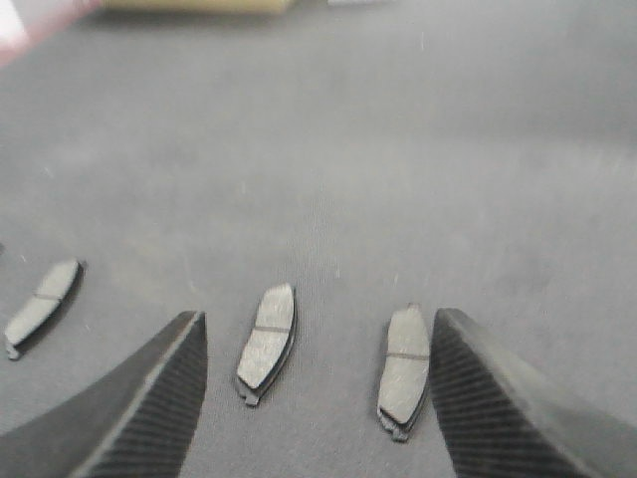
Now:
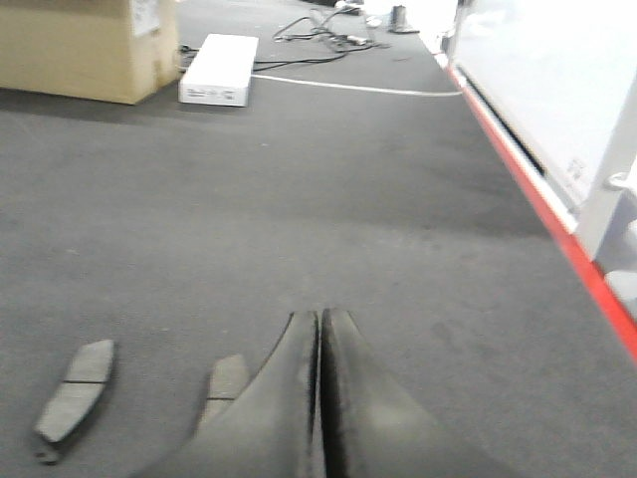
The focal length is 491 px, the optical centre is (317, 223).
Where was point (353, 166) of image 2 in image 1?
[532, 62]
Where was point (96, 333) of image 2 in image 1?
[275, 275]
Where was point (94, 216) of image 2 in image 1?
[258, 147]
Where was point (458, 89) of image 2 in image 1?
out of view
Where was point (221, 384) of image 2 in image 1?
[399, 340]
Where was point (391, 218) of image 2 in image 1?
[584, 131]
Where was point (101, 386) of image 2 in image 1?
[286, 334]
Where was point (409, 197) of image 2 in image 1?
[607, 100]
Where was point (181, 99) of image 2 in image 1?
[329, 0]
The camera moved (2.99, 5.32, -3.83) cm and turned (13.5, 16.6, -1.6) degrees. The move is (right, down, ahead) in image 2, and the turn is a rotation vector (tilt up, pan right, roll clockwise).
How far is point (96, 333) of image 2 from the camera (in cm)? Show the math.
Same point in image 1: (275, 275)
Lens distortion: small
Corrected for the turn = (275, 275) rotated by (-13.5, -16.6, 1.6) degrees = (112, 403)
Shift in y = 403 - 333 = 70 px
Pixels from centre = 403 - 223 = 180 px
Depth = (focal length * move down - pixels from centre * move ahead) / shift = (491 * 5.32 - 180 * (-3.83)) / 70 = (2612.12 - (-689.4)) / 70 = 3301.52 / 70 = 47.2 cm
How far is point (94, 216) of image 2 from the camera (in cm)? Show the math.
Same point in image 1: (258, 147)
Lens distortion: small
Corrected for the turn = (258, 147) rotated by (-13.5, -16.6, 1.6) degrees = (105, 259)
Shift in y = 259 - 216 = 43 px
Pixels from centre = 259 - 223 = 36 px
Depth = (focal length * move down - pixels from centre * move ahead) / shift = (491 * 5.32 - 36 * (-3.83)) / 43 = (2612.12 - (-137.88)) / 43 = 2750 / 43 = 64.0 cm
